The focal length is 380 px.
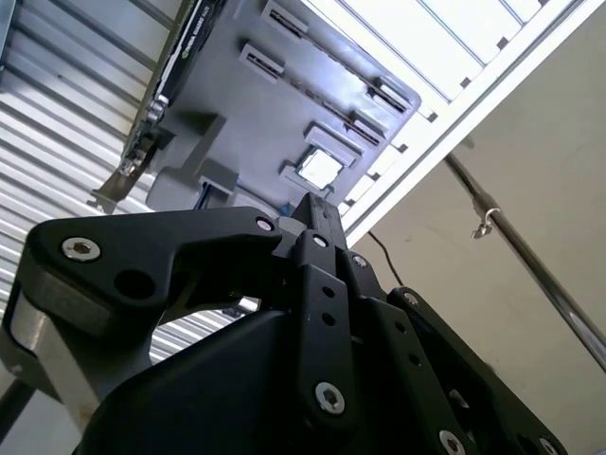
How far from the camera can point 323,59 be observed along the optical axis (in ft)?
1.044

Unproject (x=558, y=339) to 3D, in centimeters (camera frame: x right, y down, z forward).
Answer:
(121.7, 53.7, 176.1)

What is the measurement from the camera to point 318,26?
0.305 metres

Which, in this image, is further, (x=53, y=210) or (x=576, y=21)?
(x=53, y=210)

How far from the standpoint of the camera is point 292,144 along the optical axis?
363 mm

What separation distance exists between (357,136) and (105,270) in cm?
31.5

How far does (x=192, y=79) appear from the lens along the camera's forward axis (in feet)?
1.078

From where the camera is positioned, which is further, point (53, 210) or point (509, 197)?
point (509, 197)

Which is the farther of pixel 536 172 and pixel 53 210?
pixel 536 172

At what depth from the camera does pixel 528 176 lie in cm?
126.9

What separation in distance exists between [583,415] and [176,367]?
283.9cm

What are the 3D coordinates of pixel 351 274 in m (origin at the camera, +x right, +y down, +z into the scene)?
(0.015, 0.014, 0.112)

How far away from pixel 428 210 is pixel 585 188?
548mm

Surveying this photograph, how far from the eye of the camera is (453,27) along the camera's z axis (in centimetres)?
31.1

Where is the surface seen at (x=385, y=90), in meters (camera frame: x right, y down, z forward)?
(0.071, -0.115, 0.316)

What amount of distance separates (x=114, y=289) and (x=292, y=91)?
0.988 ft

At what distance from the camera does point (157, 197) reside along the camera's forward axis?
24.0 cm

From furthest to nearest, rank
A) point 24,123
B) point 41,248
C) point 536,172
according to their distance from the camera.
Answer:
1. point 536,172
2. point 24,123
3. point 41,248

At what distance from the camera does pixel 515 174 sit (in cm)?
126.4

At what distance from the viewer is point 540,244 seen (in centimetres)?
143.0

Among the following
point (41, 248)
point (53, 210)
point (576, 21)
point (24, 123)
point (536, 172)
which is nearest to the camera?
point (41, 248)

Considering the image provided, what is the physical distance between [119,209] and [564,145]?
4.407 feet

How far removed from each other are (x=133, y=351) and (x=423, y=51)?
13.25 inches
